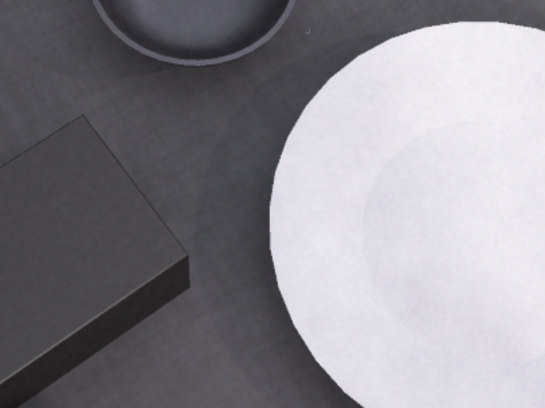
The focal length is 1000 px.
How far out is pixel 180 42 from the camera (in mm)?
537

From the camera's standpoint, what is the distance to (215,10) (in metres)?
0.545

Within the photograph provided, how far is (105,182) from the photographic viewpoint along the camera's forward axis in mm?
449

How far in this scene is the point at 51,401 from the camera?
1.558 ft

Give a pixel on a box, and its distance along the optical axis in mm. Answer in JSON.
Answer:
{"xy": [3, 288], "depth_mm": 430}

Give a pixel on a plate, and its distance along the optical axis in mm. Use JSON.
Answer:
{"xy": [495, 240], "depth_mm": 513}

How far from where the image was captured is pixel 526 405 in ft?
1.567

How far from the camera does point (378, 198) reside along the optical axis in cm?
51.6

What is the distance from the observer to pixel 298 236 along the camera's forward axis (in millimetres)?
493
